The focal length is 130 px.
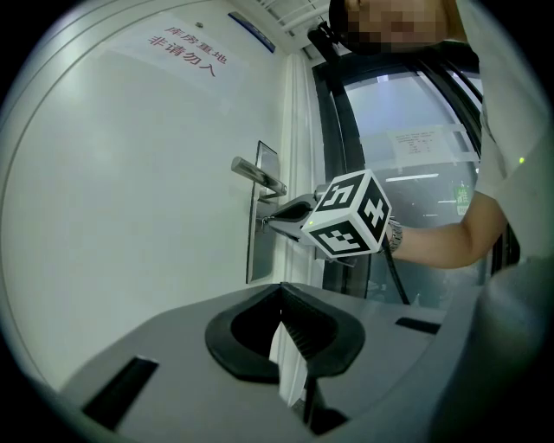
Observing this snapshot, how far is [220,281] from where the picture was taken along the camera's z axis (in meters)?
0.21

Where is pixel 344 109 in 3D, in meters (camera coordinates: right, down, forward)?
(0.443, -0.756, 0.674)

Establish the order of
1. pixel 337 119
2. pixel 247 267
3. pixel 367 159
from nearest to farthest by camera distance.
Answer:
pixel 247 267 < pixel 367 159 < pixel 337 119

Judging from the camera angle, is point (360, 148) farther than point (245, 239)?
Yes

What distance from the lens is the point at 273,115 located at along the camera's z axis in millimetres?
340

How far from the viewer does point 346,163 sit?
0.64 metres

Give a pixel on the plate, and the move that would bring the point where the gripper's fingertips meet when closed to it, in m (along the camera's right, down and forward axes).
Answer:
(260, 259), offset (-0.049, 0.031, 0.167)

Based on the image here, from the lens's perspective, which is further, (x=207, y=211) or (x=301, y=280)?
(x=301, y=280)

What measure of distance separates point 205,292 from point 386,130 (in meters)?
1.01

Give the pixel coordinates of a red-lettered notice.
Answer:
(187,51)

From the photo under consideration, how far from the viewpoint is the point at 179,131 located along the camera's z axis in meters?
0.16

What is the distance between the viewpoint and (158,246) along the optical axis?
0.463 ft

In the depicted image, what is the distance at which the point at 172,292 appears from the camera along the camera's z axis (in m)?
0.15

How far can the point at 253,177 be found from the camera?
0.662 feet

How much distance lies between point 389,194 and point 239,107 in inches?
26.97

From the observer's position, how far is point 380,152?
1.773ft

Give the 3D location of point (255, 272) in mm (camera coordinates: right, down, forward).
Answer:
(-49, 112, 267)

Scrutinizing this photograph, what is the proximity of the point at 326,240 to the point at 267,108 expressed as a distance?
410 mm

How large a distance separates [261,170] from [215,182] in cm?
8.6
